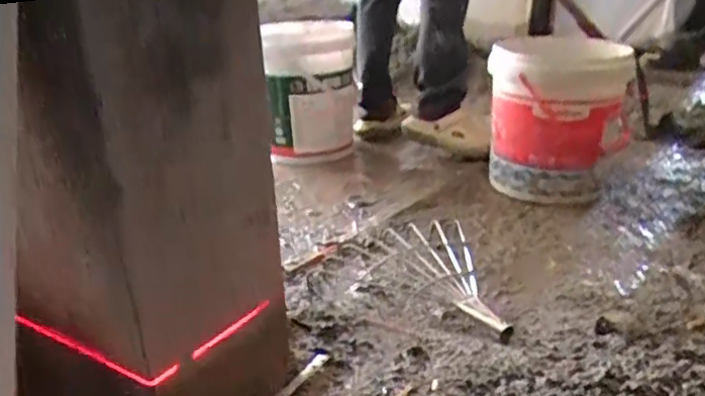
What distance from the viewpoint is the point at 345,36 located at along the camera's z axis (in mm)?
1861

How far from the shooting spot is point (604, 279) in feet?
3.613

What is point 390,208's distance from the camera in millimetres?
1453

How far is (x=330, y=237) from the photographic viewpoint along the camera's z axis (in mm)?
1300

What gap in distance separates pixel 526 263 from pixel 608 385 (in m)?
0.430

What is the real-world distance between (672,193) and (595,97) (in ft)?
1.049

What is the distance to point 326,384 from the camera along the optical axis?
0.857 meters

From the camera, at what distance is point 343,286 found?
1.089 metres

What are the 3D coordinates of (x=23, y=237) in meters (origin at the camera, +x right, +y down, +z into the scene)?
(-0.386, 0.047, 0.731)

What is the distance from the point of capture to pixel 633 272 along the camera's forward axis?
1.123 meters

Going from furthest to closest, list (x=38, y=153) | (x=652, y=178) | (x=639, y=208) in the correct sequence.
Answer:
(x=652, y=178) → (x=639, y=208) → (x=38, y=153)

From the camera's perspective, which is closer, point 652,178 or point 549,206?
point 549,206

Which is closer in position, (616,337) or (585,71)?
(616,337)

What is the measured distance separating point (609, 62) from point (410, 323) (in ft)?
2.752

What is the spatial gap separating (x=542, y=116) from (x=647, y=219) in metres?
0.312

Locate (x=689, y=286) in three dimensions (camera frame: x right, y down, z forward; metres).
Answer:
(0.575, 0.151, 1.063)

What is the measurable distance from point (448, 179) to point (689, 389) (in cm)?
91.0

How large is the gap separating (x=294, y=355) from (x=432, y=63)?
100.8 centimetres

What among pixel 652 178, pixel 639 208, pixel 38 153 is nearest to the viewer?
pixel 38 153

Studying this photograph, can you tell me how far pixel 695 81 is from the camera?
2536 mm

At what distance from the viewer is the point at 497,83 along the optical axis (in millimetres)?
1430

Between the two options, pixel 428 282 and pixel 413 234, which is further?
pixel 413 234

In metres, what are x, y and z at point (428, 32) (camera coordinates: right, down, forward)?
(0.202, -0.438, 1.649)
